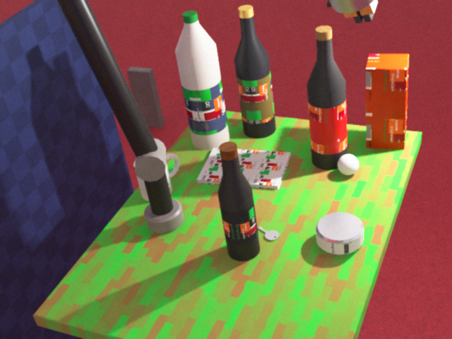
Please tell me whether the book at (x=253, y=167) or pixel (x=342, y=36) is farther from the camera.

pixel (x=342, y=36)

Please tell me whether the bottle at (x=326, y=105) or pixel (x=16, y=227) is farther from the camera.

pixel (x=16, y=227)

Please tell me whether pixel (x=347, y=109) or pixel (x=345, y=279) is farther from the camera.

pixel (x=347, y=109)

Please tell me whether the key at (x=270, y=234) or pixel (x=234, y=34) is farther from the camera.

pixel (x=234, y=34)

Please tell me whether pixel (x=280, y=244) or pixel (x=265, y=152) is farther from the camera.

pixel (x=265, y=152)

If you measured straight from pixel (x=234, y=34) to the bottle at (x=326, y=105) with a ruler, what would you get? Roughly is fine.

2.8 m

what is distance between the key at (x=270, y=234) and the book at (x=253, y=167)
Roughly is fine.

0.2 m

